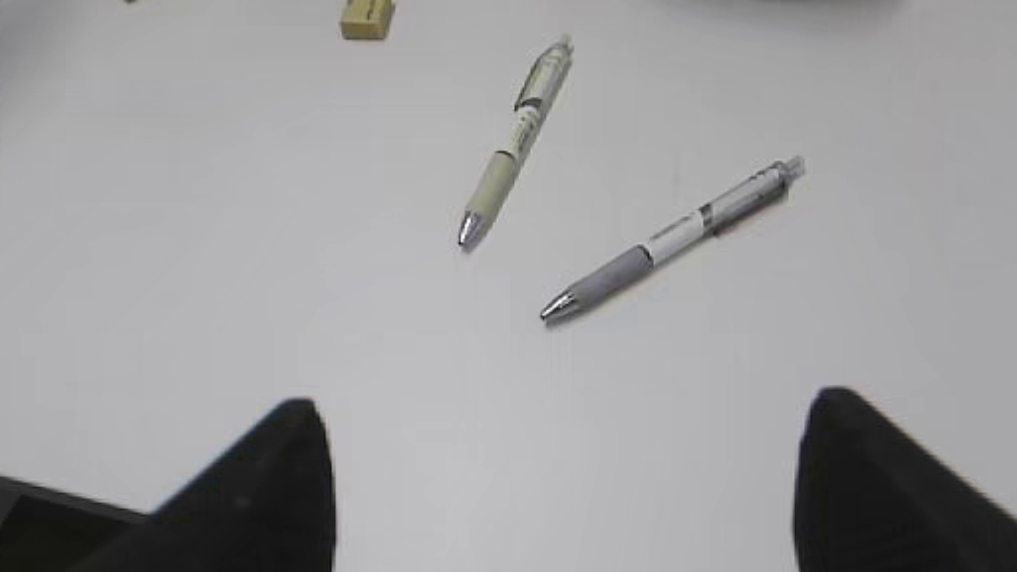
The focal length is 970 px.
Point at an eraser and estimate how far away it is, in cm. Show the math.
Position in the image: (368, 12)
Edges: (344, 12), (394, 12)
Span in pixels = 394 - 344 = 50 px
True span: about 2.6 cm
Depth = focal length * true span / span in pixels = 970 * 2.6 / 50 = 50.4 cm
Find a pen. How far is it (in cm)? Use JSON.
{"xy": [765, 187], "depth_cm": 43.0}
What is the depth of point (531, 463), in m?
0.361
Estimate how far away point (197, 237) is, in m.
0.436
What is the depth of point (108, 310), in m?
0.412
